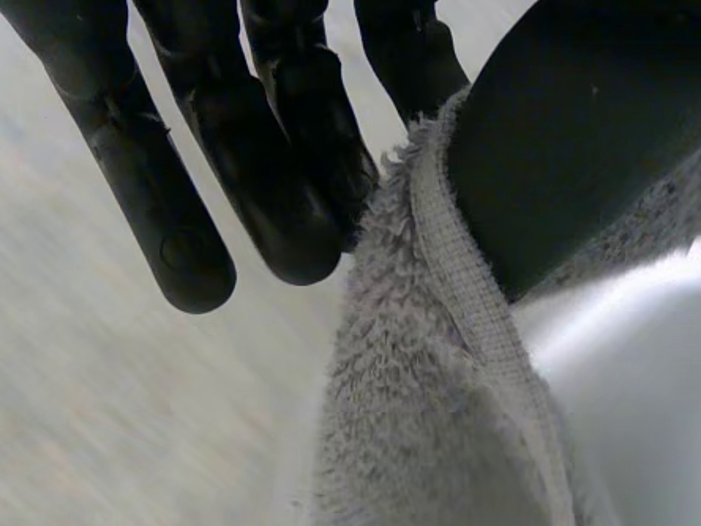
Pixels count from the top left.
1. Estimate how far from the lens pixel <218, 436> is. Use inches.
23.9 inches
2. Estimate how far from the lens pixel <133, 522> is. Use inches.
22.6 inches
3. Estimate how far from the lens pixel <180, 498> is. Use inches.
23.2 inches
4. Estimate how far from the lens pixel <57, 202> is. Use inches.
22.8 inches
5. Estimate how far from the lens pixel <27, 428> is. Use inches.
21.8 inches
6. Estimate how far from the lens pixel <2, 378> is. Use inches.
21.7 inches
